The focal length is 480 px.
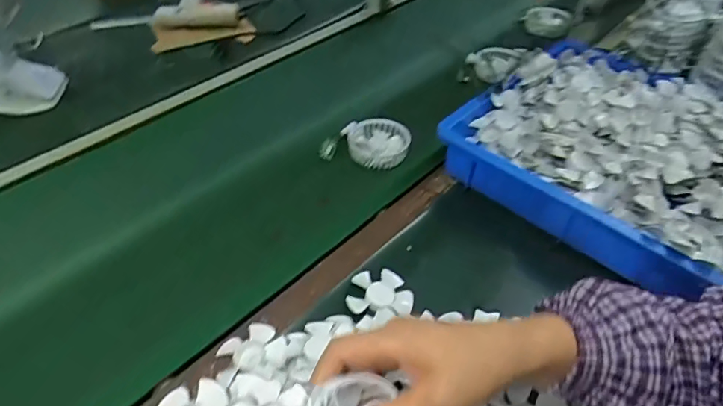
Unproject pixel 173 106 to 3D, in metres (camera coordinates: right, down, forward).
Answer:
(-0.316, -0.163, 0.802)

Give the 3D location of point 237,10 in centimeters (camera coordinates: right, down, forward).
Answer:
(-26.4, -41.0, 101.1)

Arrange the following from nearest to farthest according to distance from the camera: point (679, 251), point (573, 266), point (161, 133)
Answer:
1. point (679, 251)
2. point (573, 266)
3. point (161, 133)

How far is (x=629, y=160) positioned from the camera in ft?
2.035

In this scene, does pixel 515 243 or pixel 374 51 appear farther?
pixel 374 51

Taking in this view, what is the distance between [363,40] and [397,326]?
88.9 centimetres

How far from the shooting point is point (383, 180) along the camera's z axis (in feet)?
2.889

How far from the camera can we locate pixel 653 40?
75.8 cm

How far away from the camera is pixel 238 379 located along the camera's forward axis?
1.414 feet

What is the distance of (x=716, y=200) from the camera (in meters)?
0.600

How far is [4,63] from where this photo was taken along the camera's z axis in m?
0.763

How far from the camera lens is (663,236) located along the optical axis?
50.8 cm

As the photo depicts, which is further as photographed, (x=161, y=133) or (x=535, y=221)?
(x=161, y=133)

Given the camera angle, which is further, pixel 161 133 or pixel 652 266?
pixel 161 133

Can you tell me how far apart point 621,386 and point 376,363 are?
0.565 feet

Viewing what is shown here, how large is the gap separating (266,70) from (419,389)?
2.296ft

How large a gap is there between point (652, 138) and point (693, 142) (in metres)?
0.051

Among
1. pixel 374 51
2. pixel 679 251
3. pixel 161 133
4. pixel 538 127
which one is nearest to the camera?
pixel 679 251

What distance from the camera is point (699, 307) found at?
1.161 feet

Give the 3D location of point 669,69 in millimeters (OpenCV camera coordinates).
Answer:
(489, -212, 755)

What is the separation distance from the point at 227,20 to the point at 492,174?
0.715 metres

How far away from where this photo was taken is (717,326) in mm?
359

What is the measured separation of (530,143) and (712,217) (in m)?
0.238
